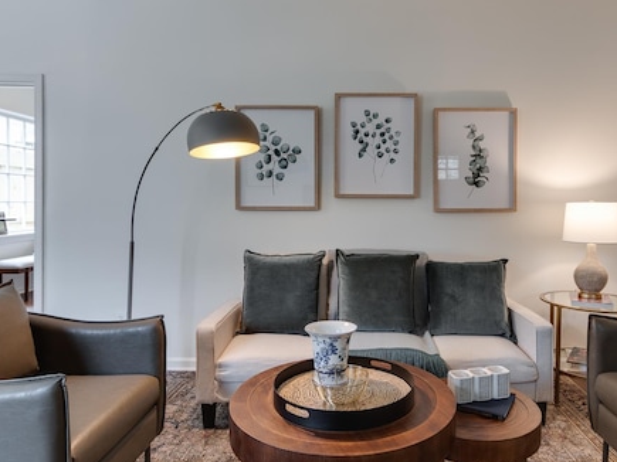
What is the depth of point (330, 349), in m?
1.67
